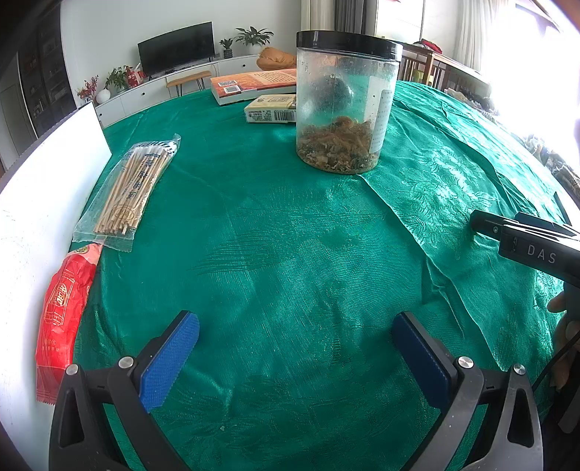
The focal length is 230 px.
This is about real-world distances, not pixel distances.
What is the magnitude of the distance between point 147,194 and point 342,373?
0.194 m

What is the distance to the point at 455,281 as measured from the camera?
0.118m

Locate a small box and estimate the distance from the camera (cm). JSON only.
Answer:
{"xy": [271, 112], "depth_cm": 24.7}

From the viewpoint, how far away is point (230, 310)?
113 millimetres

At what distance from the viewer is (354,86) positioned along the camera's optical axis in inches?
5.14

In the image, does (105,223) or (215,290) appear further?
(105,223)

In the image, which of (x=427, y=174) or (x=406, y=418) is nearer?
(x=406, y=418)

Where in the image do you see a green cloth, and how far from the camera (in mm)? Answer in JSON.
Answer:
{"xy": [291, 234], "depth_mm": 146}

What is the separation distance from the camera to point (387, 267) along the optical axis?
0.129 m

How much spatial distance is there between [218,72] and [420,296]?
9.178 ft

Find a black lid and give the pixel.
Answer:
(349, 45)

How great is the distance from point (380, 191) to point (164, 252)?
16.9 cm

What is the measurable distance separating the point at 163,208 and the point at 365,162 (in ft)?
0.573

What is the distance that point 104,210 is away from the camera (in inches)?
5.84

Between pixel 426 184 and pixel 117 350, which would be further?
pixel 426 184

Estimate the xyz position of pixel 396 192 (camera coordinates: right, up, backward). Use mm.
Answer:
(89, 37, -174)

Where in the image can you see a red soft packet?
[62,319]

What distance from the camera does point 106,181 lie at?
162mm

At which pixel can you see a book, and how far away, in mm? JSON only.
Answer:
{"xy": [254, 86], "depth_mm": 329}

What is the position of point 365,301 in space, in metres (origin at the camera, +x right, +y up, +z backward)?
(0.041, -0.035, -0.115)

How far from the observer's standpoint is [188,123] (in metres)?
0.285

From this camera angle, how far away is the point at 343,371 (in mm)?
92

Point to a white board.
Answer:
(40, 201)
